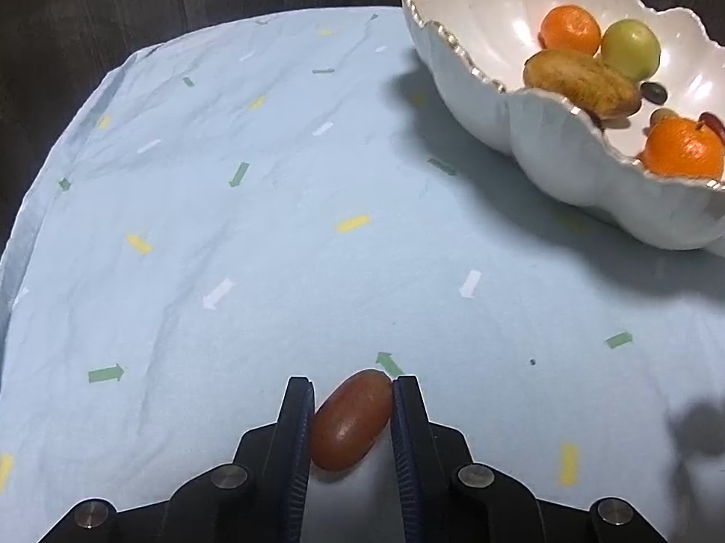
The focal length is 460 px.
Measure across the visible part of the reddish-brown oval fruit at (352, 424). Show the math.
True span ≈ 1.8 cm
Edges: (323, 401), (376, 443)
Apparent span = √((376 − 323)² + (443 − 401)²) = 68 px
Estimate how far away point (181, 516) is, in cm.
6.6
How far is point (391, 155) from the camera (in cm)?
22.3
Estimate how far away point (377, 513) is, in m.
0.121
